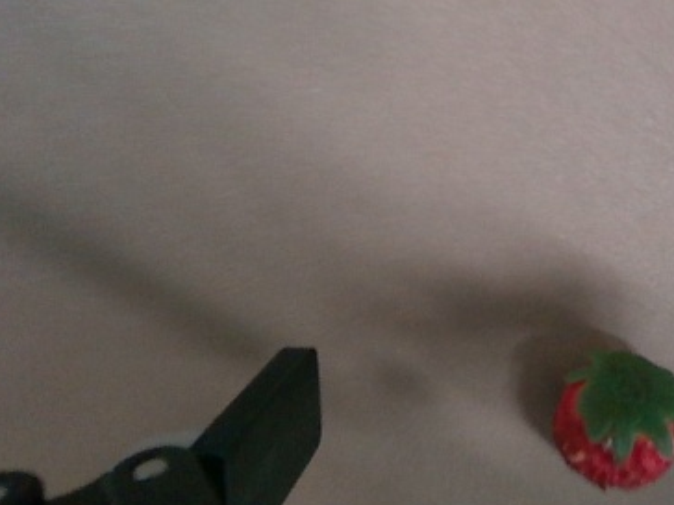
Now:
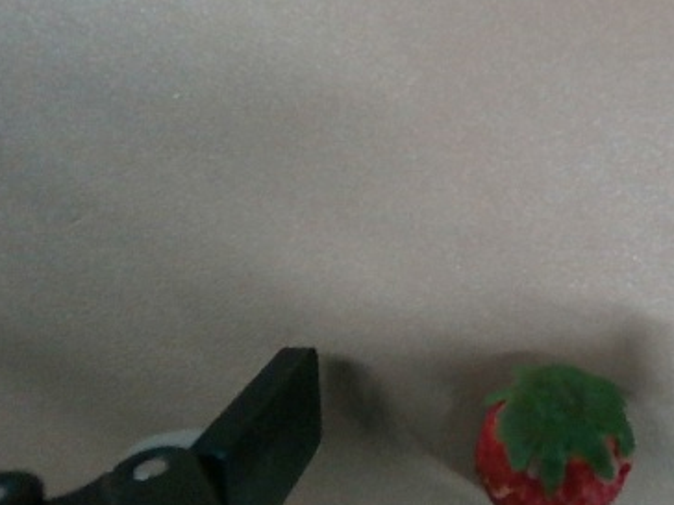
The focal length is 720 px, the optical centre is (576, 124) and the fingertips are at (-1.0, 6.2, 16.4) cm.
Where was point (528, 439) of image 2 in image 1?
[604, 417]
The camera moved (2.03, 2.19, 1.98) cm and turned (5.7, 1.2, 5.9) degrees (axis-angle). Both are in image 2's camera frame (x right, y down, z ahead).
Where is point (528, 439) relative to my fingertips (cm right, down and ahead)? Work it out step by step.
Match in image 1: (604, 417)
Lens distortion: small
Without the rotation = (604, 417) rotated by (-5.7, -1.2, -5.9) degrees = (625, 500)
Shift in x = 625 - 528 = 97 px
Pixels from centre = 625 - 576 = 49 px
Depth = (focal length * move right - pixels from centre * move ahead) / shift = (720 * 2.03 - 49 * 1.98) / 97 = (1461.6 - 97.02) / 97 = 1364.58 / 97 = 14.1 cm
Right of the camera = (x - centre x) * depth / focal length = (528 - 576) * 14.1 / 720 = -0.9 cm
Down from the camera = (y - centre y) * depth / focal length = (439 - 124) * 14.1 / 720 = 6.2 cm
Offset = (right, down, depth) - fingertips = (-0.9, 6.2, 14.1) - (-1.0, 6.2, 16.4) = (0.1, 0.0, -2.3) cm
Between the fingers? yes
